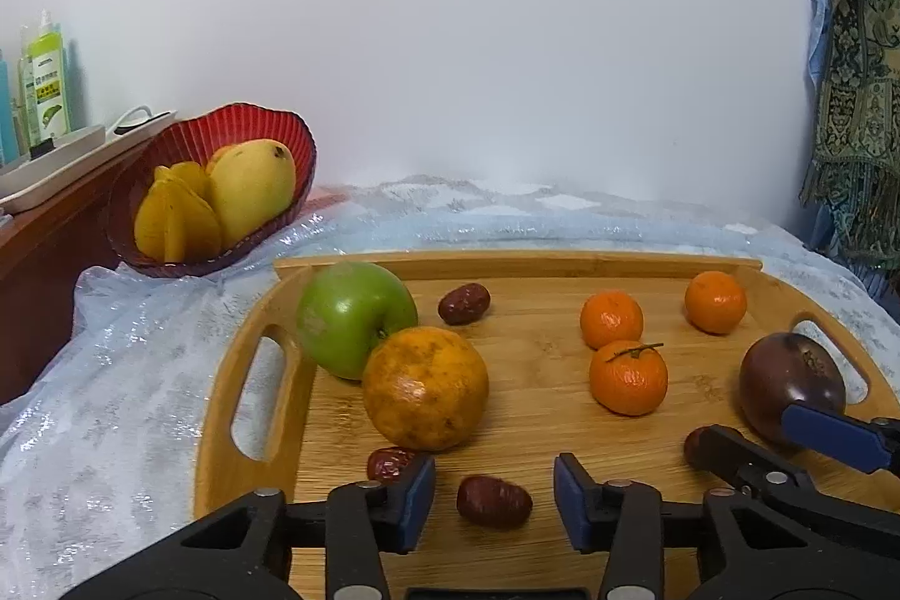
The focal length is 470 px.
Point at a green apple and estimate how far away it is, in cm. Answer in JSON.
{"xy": [352, 318], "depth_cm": 20.0}
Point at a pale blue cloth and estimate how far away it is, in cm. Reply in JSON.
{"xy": [125, 425], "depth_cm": 20.1}
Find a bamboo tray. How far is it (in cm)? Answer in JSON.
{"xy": [536, 555], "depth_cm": 16.6}
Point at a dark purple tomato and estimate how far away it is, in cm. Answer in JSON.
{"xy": [791, 384], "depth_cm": 19.3}
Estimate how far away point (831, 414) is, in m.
0.154
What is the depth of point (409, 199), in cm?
48.7
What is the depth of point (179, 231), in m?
0.288
